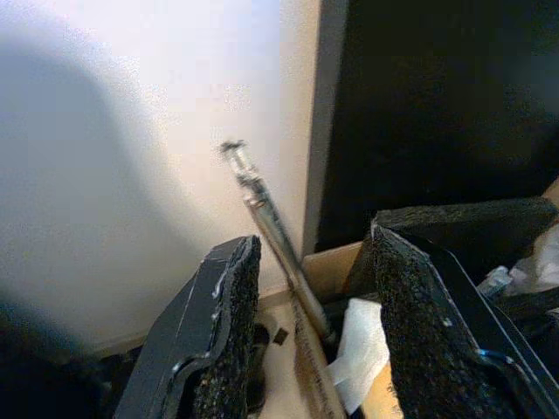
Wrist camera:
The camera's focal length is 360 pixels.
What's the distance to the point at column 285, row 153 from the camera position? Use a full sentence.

The scene depth at the point at column 285, row 153 is 40.3 cm.

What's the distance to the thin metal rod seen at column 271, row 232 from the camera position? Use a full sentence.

The scene depth at the thin metal rod seen at column 271, row 232 is 26.1 cm.

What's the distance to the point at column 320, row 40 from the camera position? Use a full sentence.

The scene depth at the point at column 320, row 40 is 22.7 cm.

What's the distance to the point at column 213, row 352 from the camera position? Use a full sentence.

The scene depth at the point at column 213, row 352 is 6.3 cm.

